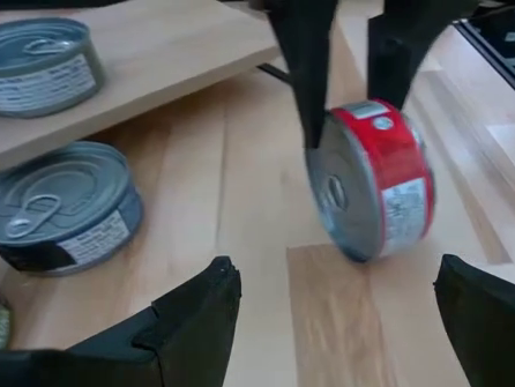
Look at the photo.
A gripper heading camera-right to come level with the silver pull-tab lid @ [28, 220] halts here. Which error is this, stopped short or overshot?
overshot
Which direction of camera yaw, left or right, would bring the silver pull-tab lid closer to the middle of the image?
left
